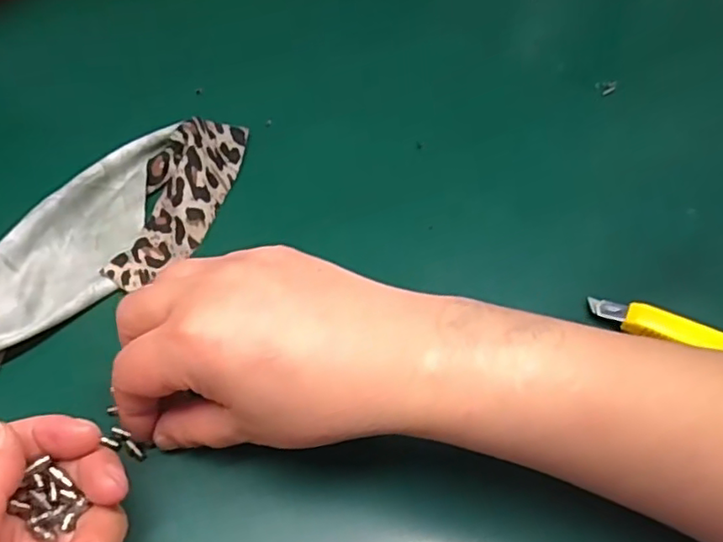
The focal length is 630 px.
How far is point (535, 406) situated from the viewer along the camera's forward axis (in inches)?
8.00

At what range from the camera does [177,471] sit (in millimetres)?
256

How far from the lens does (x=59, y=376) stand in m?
0.287

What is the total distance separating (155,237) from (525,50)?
1.971 ft

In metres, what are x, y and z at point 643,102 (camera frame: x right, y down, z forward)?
(0.333, -0.194, 0.807)

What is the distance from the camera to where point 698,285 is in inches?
37.08

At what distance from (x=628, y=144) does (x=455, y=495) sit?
725 millimetres

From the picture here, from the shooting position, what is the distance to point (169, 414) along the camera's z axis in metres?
0.245

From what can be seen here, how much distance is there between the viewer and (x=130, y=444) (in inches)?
10.03

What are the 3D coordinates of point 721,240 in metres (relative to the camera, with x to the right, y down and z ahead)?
(0.483, -0.034, 0.896)

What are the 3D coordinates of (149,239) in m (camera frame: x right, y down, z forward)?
(-0.115, -0.015, 0.332)

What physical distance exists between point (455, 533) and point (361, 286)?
0.361ft

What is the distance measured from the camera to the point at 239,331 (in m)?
0.206

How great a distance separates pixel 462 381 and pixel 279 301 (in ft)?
0.220

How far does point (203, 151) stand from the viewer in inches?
14.06

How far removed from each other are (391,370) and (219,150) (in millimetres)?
214

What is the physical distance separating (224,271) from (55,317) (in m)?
0.118

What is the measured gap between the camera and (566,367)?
209mm
